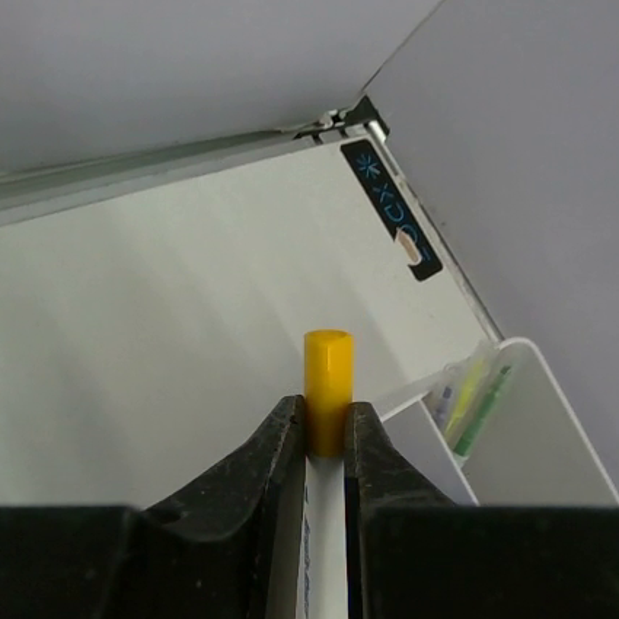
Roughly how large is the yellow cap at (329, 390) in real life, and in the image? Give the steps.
Real span ≈ 3.1 cm
Edge pixels: (329, 329), (329, 458)
Apparent span = 458 - 329 = 129 px
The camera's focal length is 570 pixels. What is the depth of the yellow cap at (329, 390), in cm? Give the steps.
Distance from the camera = focal length × real span / apparent span = 570 × 3.1 / 129 = 13.7 cm
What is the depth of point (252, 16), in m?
0.288
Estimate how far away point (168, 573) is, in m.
0.047
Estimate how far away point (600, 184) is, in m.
0.372
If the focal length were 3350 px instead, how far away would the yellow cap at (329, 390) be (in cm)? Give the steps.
Distance from the camera = focal length × real span / apparent span = 3350 × 3.1 / 129 = 80.5 cm
